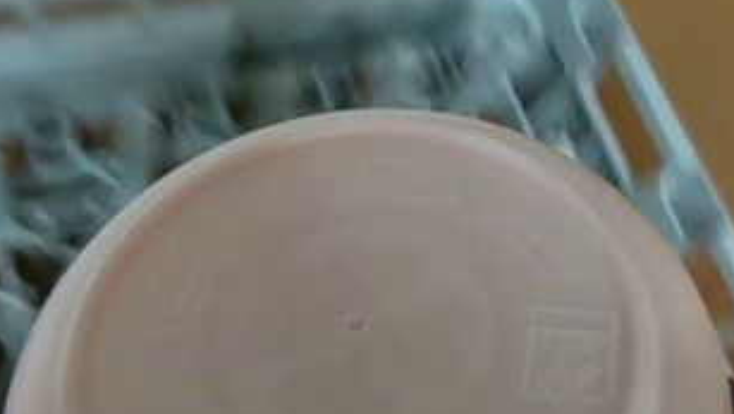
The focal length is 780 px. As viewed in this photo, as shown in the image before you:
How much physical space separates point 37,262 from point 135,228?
260mm

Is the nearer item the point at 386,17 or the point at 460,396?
the point at 460,396

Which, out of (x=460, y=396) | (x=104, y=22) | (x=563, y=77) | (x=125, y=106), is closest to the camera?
(x=460, y=396)

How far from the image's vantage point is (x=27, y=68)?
1.000ft

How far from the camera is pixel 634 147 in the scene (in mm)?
354

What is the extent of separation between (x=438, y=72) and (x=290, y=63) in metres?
0.078

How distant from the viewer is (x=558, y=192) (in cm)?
7.8

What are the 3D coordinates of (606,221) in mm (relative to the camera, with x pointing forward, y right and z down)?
(77, 24, 1)

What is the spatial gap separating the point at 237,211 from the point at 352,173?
0.041ft

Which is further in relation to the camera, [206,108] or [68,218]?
[206,108]

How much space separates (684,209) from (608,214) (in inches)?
11.06

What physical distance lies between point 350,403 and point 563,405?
18 millimetres

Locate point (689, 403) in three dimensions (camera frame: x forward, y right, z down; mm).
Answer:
(68, 28, 17)

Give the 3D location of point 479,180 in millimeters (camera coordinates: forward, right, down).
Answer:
(80, 12, -3)

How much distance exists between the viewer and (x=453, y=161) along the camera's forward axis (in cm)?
8.2

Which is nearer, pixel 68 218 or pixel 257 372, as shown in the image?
pixel 257 372

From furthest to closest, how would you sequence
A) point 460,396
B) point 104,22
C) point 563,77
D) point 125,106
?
point 563,77 > point 125,106 > point 104,22 > point 460,396

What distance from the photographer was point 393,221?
7.9cm

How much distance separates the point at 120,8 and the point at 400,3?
0.436 ft

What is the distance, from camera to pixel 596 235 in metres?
0.076

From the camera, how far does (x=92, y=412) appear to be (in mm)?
69

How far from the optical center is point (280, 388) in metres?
0.071

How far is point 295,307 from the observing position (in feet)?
0.246
